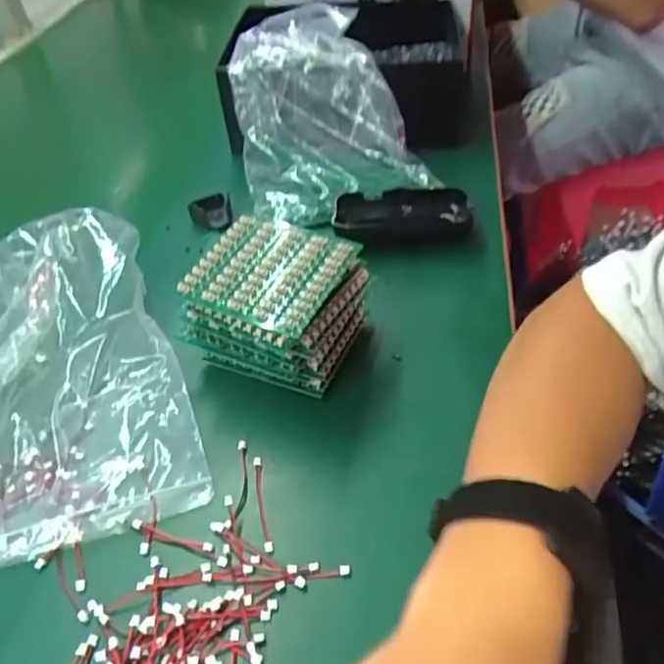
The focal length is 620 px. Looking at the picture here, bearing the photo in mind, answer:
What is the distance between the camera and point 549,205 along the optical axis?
1.17 meters

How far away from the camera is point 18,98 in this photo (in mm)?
1113

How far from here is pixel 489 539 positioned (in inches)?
9.56

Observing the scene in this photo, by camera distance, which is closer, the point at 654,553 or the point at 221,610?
the point at 221,610

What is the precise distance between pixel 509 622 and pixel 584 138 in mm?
1013

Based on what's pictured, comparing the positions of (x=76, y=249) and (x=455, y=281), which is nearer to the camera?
(x=76, y=249)

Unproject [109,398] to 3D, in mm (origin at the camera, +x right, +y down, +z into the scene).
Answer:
(-141, 42, 395)

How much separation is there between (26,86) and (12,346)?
88.9 cm

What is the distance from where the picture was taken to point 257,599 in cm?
30.5

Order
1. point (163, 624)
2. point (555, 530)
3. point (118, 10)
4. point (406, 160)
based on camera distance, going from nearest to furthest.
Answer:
1. point (555, 530)
2. point (163, 624)
3. point (406, 160)
4. point (118, 10)

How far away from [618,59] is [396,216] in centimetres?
75.2

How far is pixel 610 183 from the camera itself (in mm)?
1163

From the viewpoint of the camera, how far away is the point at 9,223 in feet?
4.42

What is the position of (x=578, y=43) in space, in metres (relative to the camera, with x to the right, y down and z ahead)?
(0.435, -0.510, 1.073)

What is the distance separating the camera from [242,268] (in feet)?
1.24

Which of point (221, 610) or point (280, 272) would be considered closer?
point (221, 610)

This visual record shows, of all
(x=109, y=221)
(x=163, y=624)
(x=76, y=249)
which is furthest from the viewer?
(x=109, y=221)

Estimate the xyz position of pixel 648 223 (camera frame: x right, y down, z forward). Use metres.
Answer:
(0.461, -0.159, 0.883)

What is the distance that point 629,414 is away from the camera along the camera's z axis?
1.023 feet

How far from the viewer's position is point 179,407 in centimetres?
38.4

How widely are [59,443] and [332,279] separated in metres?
0.19

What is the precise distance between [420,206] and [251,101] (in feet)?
0.63

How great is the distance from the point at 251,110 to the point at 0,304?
0.29 m
